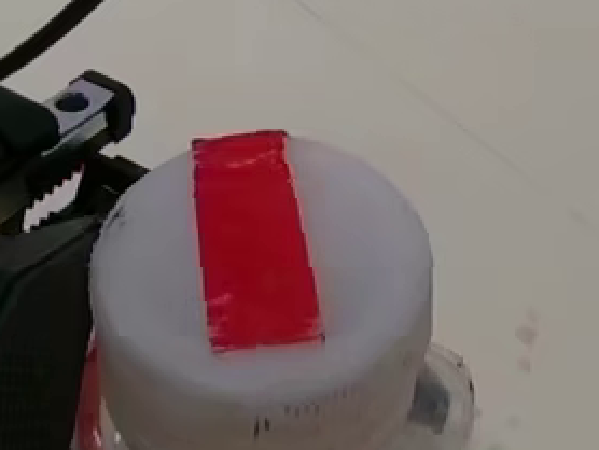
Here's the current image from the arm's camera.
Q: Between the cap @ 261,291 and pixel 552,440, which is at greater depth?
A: Pixel 552,440
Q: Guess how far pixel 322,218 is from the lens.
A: Around 103 mm
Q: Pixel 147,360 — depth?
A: Around 91 mm
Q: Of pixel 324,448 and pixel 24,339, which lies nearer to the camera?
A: Pixel 24,339
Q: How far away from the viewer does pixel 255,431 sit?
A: Around 92 mm
